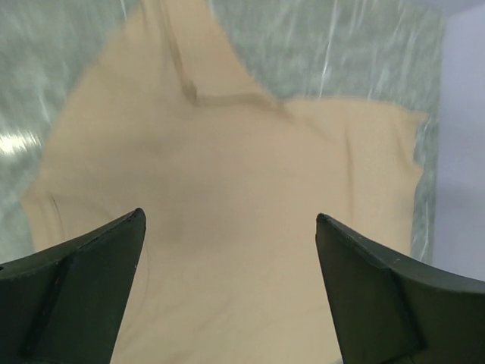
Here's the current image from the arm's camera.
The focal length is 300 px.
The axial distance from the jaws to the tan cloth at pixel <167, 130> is 0.167 m.
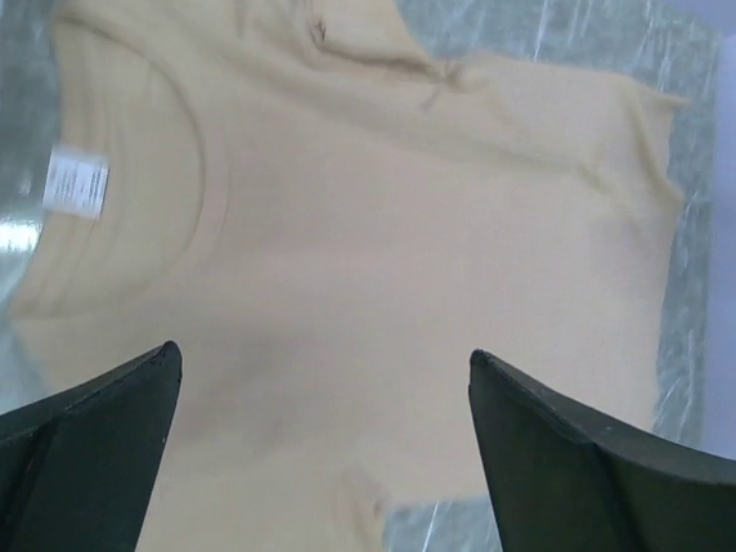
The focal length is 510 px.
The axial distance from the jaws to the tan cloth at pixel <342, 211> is 0.214 m.
